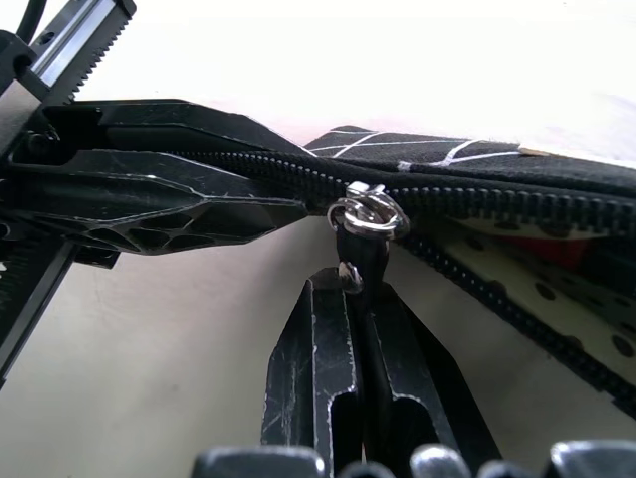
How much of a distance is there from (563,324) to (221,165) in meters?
0.067

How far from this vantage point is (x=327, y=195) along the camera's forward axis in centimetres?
7.4

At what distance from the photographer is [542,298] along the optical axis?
68 mm

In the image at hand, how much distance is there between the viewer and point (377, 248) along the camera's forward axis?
71mm

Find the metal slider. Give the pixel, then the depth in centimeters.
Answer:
(369, 214), 7.0 centimeters

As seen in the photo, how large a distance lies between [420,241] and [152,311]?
4.64 inches

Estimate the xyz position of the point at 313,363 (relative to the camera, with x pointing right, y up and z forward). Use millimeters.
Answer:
(-1, -19, 61)

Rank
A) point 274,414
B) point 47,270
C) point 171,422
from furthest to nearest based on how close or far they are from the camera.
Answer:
point 171,422
point 47,270
point 274,414

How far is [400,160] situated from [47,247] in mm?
82

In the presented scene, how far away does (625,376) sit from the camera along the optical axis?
6.7cm

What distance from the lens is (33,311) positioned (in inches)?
3.58

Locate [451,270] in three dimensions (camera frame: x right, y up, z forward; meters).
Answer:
(0.024, -0.006, 0.072)

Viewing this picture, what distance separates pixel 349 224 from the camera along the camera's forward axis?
0.070 metres

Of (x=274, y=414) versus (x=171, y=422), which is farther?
(x=171, y=422)

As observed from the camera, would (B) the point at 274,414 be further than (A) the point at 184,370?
No

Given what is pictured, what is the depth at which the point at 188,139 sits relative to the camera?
0.257ft

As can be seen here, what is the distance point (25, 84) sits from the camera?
0.091 m
